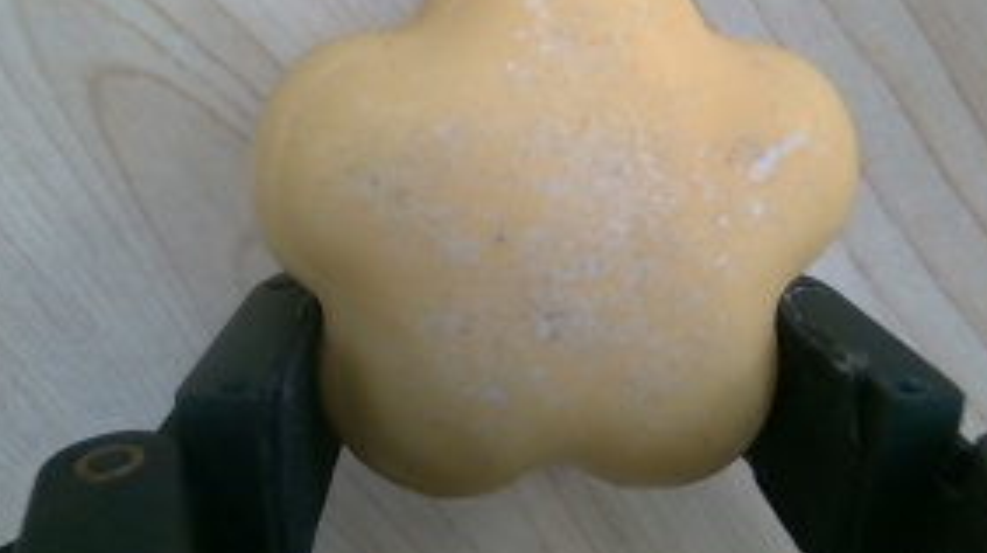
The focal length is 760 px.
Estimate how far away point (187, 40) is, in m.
0.11
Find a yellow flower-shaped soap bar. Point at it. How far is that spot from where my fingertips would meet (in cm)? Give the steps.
Where the fingertips would meet: pixel (552, 341), depth ≈ 11.2 cm
Yellow flower-shaped soap bar: pixel (551, 166), depth ≈ 7.1 cm
Ahead = object depth - fingertip depth = 7.1 - 11.2 = -4.1 cm
Right of the fingertips ≈ -0.3 cm
Down from the fingertips ≈ -1.9 cm
Total distance = √(ahead² + right² + down²) = √((-4.1)² + (-0.3)² + (-1.9)²) = 4.5 cm
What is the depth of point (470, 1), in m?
0.07
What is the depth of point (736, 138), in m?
0.07
